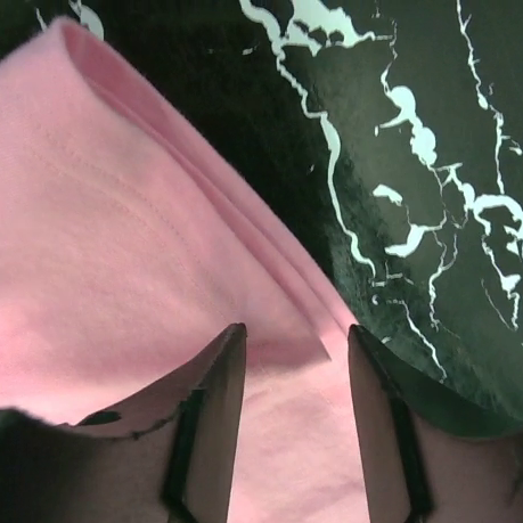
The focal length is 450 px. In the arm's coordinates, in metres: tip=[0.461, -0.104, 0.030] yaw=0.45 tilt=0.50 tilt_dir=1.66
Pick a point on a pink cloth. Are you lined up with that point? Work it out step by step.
Pink cloth: pixel (99, 244)
Spot straight below the gripper: (290, 321)
Gap right in the image ≈ -0.058 m
Gap up in the image ≈ 0.034 m
Image right, in the arm's axes = (cos(yaw), sin(yaw)) = (cos(0.45), sin(0.45)) = (0.900, 0.435)
Image up, in the arm's axes = (-sin(yaw), cos(yaw)) = (-0.435, 0.900)
Move = gap right × image right + gap up × image up = -0.058 × (0.900, 0.435) + 0.034 × (-0.435, 0.900) = (-0.067, 0.005) m
New position = tip + move = (0.461, -0.104) + (-0.067, 0.005) = (0.394, -0.099) m
Distance to move = √((-0.067)² + 0.005²) = 0.067 m
Lined up (within 0.02 m)? 0.067 ≥ 0.02, so no
